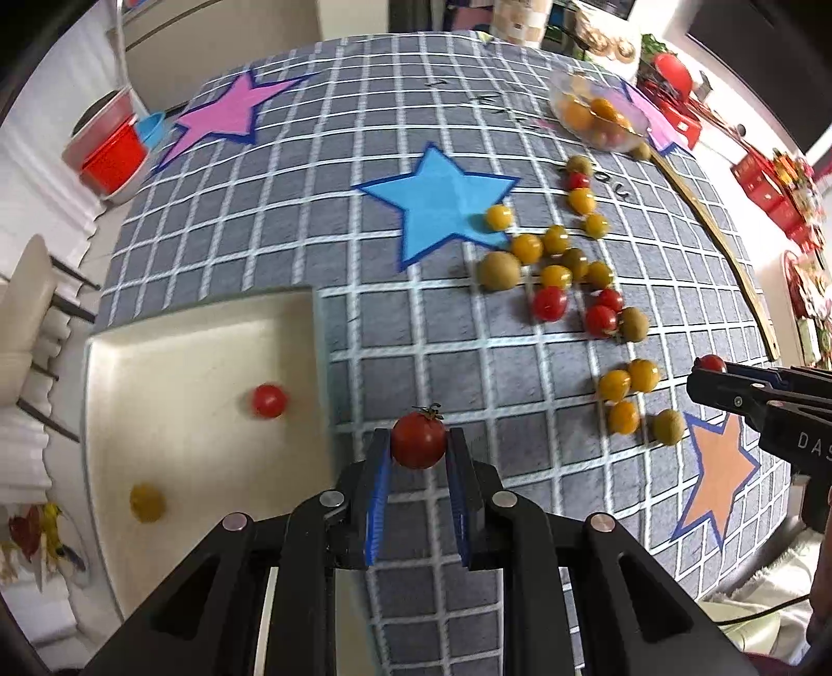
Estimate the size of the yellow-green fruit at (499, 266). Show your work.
Physical span ~ 2.4 cm
Edge pixels: (499, 251), (499, 290)
Span in pixels = 290 - 251 = 39 px
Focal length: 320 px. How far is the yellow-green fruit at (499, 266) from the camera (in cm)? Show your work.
Depth = focal length * physical span / span in pixels = 320 * 2.4 / 39 = 19.7 cm
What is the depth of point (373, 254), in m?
0.207
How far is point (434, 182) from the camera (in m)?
0.226
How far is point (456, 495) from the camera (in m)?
0.089
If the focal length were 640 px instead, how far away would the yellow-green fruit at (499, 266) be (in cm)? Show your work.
Depth = focal length * physical span / span in pixels = 640 * 2.4 / 39 = 39.4 cm
